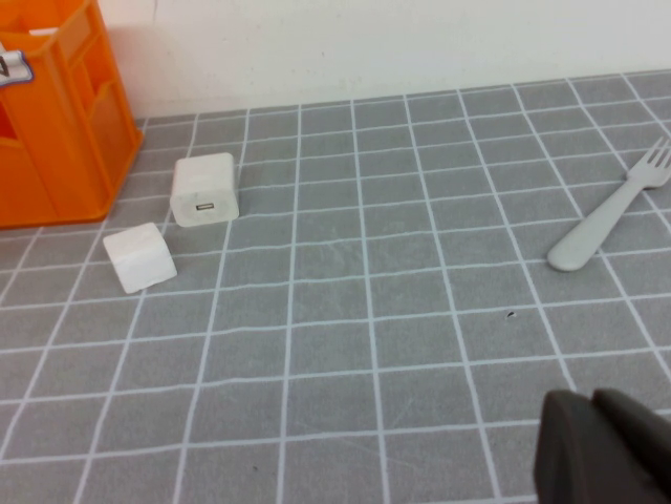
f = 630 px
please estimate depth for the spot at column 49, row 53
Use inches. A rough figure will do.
about 17 in
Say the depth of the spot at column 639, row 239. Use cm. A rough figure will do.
about 43 cm
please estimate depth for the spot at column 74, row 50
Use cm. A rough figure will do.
about 47 cm
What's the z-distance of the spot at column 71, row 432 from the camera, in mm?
about 341 mm
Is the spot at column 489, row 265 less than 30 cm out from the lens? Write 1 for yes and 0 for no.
0
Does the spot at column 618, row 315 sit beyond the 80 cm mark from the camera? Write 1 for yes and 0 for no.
0
